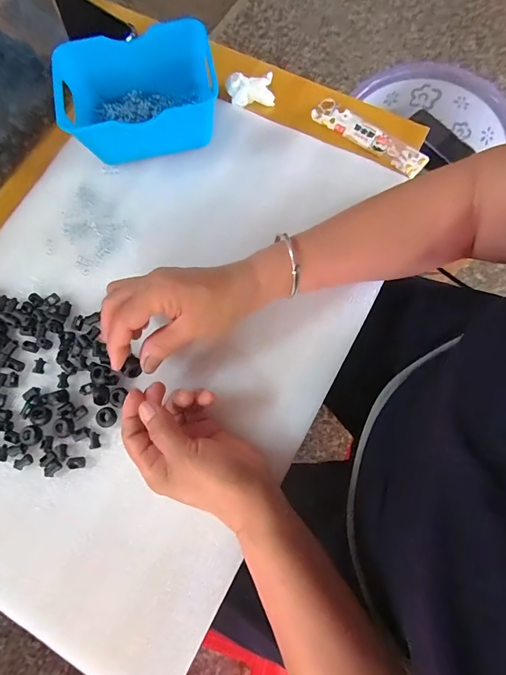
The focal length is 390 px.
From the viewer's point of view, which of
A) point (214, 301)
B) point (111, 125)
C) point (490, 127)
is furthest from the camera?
point (490, 127)

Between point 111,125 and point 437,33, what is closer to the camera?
point 111,125

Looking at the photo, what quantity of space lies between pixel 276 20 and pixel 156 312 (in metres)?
1.09

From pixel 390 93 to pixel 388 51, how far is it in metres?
0.45

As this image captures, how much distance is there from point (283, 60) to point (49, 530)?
1.16 metres

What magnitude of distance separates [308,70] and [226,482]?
1125mm

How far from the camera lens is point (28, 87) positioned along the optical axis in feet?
1.38

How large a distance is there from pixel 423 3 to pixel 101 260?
1.14 meters

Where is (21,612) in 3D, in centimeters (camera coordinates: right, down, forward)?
(-17.8, 21.1, 29.7)

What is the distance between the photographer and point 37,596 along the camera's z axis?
0.30m

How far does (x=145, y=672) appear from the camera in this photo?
0.28 meters

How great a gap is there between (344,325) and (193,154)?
24.1 centimetres

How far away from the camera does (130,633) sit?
0.30 meters

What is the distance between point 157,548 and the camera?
0.32 meters

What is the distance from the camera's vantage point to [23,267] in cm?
39.0

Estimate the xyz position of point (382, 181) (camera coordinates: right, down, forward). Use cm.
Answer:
(13.7, -16.5, 40.9)

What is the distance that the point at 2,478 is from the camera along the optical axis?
336 mm

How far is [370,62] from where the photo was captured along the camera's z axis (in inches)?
39.25

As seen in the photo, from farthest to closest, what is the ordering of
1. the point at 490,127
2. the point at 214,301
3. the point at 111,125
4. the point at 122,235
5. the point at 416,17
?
the point at 416,17, the point at 490,127, the point at 122,235, the point at 111,125, the point at 214,301

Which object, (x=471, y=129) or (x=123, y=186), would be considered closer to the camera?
(x=123, y=186)

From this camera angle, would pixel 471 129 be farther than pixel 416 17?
No

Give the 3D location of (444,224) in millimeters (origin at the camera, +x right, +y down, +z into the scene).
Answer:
(156, -92, 316)

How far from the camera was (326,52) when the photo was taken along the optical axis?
39.40 inches
